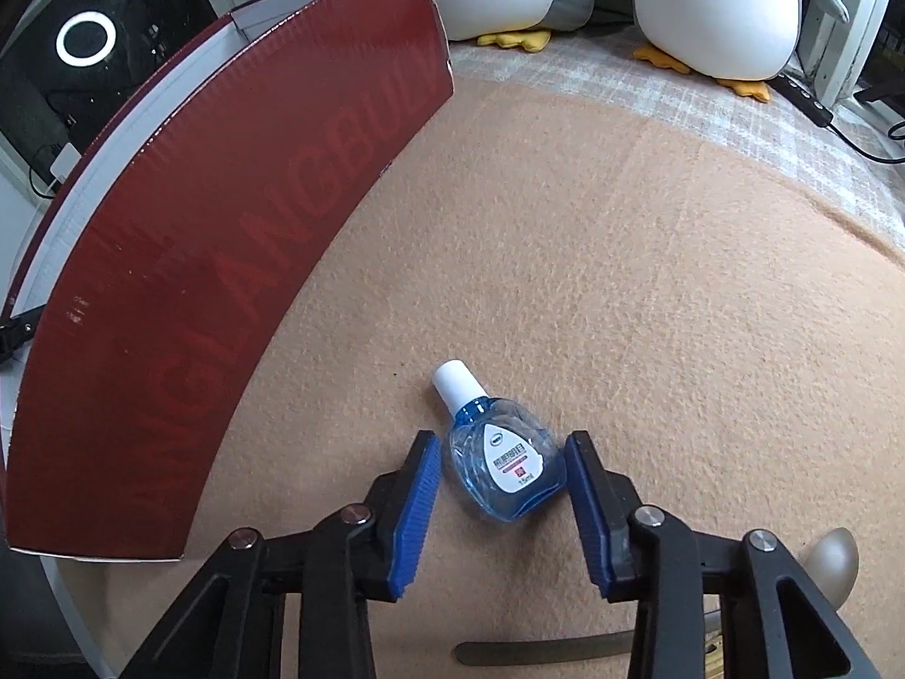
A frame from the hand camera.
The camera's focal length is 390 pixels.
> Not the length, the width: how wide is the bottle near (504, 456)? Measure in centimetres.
2.8 cm
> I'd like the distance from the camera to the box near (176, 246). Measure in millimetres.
94 mm
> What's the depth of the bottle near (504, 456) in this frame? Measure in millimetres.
112 mm
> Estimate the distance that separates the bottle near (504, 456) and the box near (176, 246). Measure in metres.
0.130 m
